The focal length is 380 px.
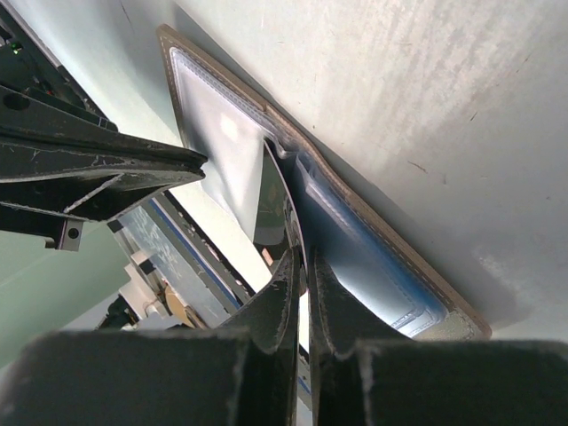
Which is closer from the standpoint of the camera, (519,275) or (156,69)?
(519,275)

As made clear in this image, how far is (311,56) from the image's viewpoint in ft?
0.347

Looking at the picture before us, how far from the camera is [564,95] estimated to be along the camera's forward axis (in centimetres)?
6.2

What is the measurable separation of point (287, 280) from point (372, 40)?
65 mm

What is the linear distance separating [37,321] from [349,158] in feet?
6.795

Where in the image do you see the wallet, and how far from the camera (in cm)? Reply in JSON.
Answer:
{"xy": [391, 258], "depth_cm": 11.9}

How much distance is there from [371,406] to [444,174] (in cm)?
7.5

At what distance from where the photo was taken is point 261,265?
0.846 ft

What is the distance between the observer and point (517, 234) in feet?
0.280

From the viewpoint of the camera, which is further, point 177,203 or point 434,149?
point 177,203

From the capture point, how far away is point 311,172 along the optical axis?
0.421 ft

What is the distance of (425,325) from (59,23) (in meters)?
0.331

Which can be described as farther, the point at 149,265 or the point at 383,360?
the point at 149,265

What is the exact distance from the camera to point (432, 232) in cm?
10.8

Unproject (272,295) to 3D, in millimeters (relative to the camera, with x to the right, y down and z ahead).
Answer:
(-3, 20, 95)

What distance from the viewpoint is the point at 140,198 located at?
0.690 ft

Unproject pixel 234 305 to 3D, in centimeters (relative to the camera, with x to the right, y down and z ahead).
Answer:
(-4.7, 9.0, 37.4)

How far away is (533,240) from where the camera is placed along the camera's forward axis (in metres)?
0.083
